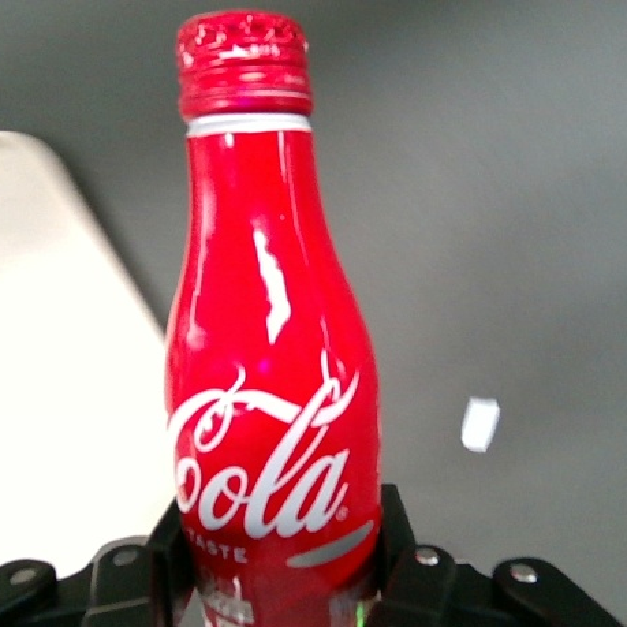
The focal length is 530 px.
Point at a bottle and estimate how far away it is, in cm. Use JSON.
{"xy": [272, 392], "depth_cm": 9.9}
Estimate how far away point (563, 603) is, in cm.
9.0
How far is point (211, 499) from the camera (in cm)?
10.7
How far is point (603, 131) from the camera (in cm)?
30.9
